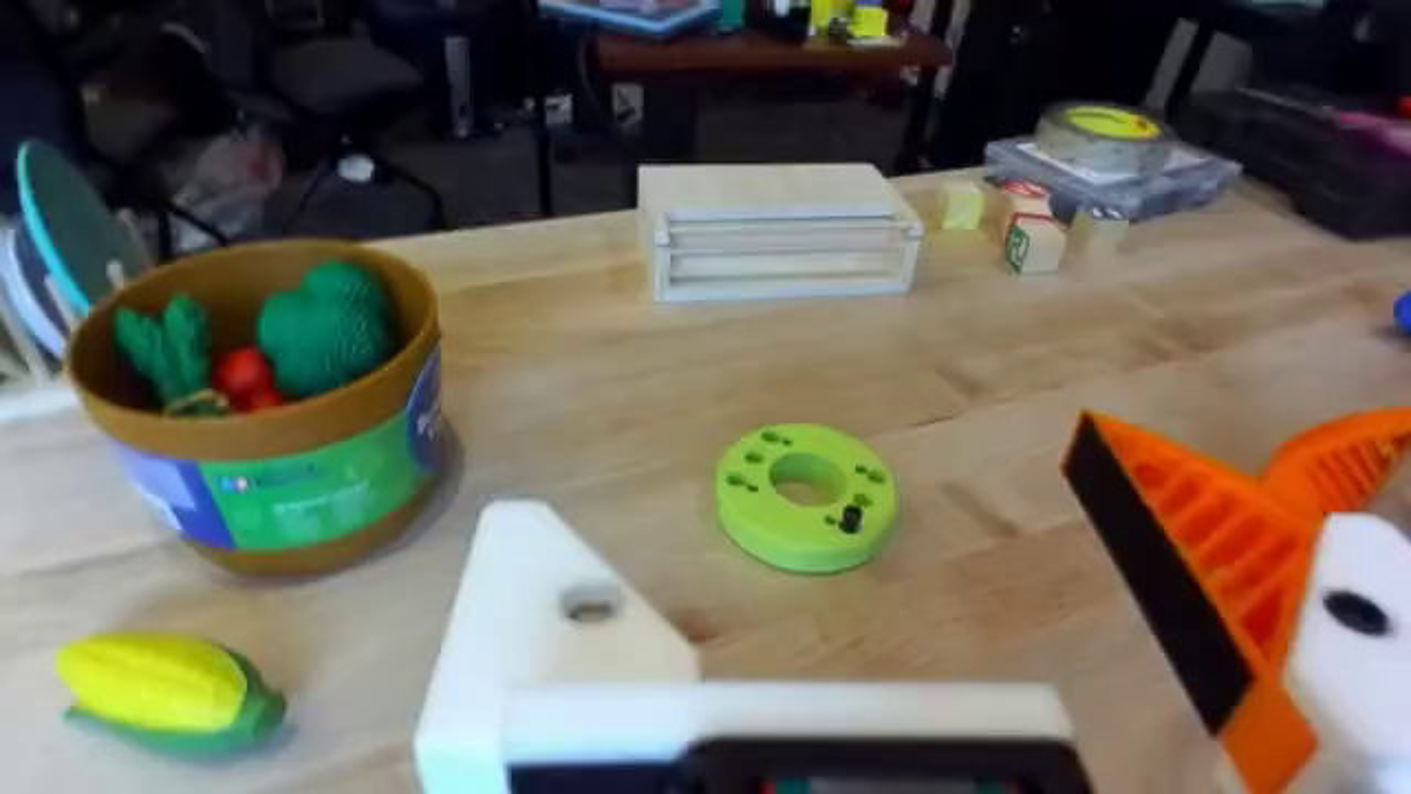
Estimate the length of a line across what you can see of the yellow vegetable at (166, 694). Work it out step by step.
Real size ≈ 7.5 cm
Opposite edges: (71, 694), (281, 694)
Apparent size = 281 - 71 = 210 px
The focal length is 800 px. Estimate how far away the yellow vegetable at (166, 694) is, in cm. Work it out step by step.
Distance from the camera = focal length × real size / apparent size = 800 × 7.5 / 210 = 28.6 cm
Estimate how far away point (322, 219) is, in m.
2.51
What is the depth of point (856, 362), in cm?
50.4
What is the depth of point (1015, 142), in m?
0.74
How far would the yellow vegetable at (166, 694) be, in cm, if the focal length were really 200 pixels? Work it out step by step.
Distance from the camera = focal length × real size / apparent size = 200 × 7.5 / 210 = 7.1 cm
